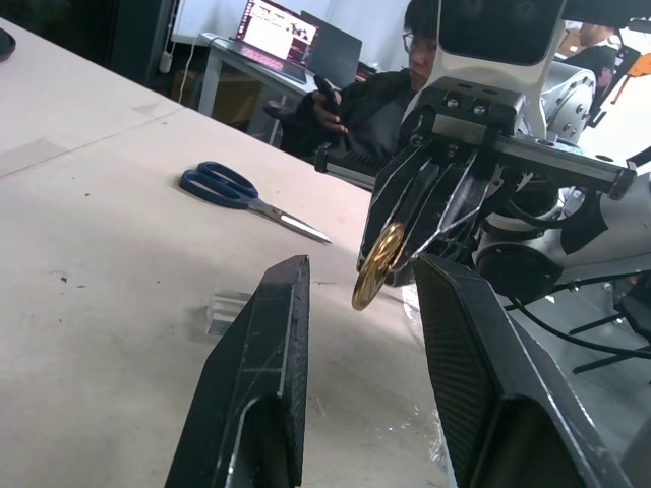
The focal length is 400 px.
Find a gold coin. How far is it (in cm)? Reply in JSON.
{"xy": [376, 266], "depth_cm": 9.5}
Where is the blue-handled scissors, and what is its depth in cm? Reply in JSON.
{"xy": [216, 183], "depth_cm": 43.1}
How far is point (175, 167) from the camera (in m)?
0.439
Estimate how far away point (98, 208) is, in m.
0.326
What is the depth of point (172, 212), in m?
0.366
